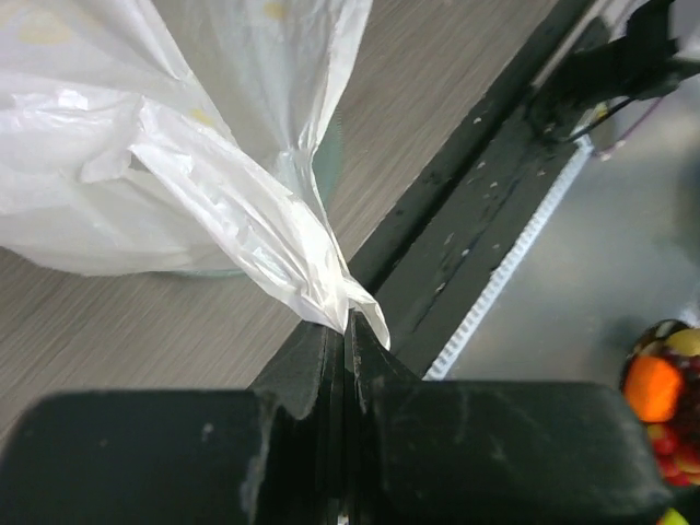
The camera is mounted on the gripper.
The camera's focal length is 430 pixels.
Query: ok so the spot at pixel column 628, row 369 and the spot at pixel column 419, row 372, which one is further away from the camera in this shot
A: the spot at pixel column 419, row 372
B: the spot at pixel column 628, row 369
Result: B
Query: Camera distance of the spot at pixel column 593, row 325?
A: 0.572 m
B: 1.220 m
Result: A
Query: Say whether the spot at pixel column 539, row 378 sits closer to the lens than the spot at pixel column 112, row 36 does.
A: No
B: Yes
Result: A
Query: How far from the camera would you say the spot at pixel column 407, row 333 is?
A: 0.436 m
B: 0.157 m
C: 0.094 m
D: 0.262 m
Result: A
